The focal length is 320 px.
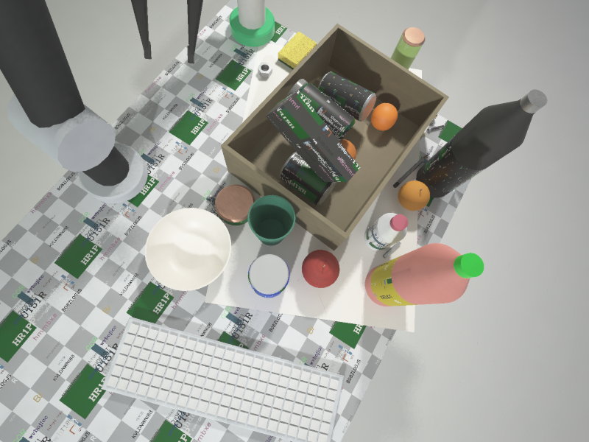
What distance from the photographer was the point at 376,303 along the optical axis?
2.245 feet

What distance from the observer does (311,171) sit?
673 mm

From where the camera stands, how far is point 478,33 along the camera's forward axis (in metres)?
2.083

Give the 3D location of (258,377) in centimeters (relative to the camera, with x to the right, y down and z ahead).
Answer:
(-6.9, 29.7, 61.3)

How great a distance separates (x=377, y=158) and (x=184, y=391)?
0.643 m

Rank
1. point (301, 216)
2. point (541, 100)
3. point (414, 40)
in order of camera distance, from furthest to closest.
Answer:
point (414, 40) > point (301, 216) > point (541, 100)

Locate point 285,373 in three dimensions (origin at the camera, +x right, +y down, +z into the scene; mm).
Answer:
(-18, 293, 619)

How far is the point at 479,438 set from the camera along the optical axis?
143.1cm

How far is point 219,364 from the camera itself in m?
0.614

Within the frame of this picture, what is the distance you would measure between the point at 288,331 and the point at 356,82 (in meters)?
0.627

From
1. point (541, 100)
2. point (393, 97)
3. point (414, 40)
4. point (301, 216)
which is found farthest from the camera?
point (393, 97)

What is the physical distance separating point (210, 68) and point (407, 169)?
55.1 centimetres

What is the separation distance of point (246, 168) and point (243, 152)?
9.8 cm

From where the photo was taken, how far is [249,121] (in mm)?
646

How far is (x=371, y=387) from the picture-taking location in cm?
145.3

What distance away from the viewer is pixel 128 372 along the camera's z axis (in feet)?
1.962

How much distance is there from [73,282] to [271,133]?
0.527 metres

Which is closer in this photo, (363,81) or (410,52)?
(410,52)

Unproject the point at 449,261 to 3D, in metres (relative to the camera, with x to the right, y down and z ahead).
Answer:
(0.204, 0.054, 0.425)

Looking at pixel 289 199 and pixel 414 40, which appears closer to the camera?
pixel 289 199

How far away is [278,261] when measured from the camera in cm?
59.9

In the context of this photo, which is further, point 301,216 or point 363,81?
point 363,81

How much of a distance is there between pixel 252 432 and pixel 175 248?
385 millimetres
